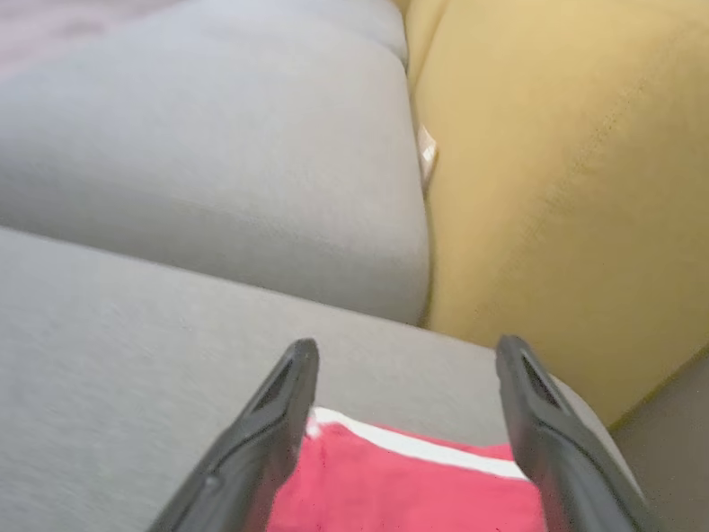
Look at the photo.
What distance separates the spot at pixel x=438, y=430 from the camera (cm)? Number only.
28.8
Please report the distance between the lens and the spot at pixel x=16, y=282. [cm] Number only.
30.7
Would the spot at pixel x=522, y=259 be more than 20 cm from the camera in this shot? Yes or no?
Yes.
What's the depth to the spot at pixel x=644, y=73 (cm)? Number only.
35.6
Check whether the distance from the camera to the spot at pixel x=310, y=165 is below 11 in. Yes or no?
No.
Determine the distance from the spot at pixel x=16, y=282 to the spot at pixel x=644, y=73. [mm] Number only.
490
